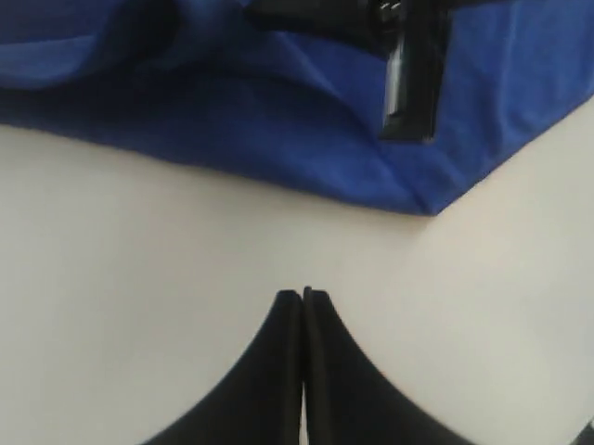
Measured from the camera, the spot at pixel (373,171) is 29.1 cm away.
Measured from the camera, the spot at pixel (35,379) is 19.8 cm away.
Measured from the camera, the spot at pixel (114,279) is 21.9 cm away.
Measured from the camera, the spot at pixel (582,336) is 37.1 cm away.
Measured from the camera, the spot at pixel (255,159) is 25.5 cm away.
